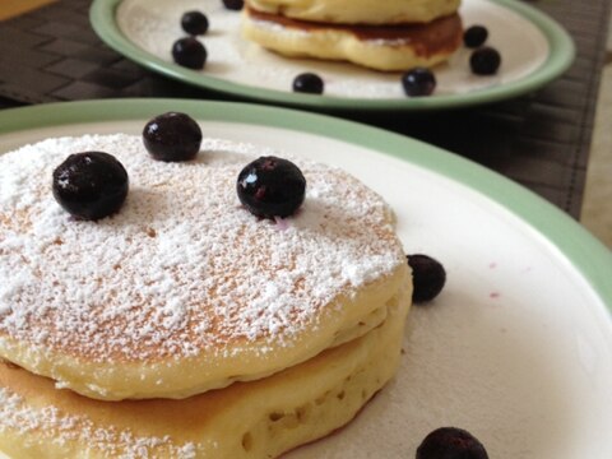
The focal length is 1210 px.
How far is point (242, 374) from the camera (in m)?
0.260
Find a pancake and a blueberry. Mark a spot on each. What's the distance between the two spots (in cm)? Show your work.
Pancake: at (357, 41), depth: about 46.2 cm
Blueberry: at (91, 185), depth: about 27.4 cm
Difference across the image: about 9.2 cm
Depth difference = 46.2 - 27.4 = 18.8 cm
Total distance = sqrt(difference across the image^2 + depth difference^2) = sqrt(9.2^2 + 18.8^2) = 20.9 cm
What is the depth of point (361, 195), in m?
0.304
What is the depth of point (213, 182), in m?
0.297
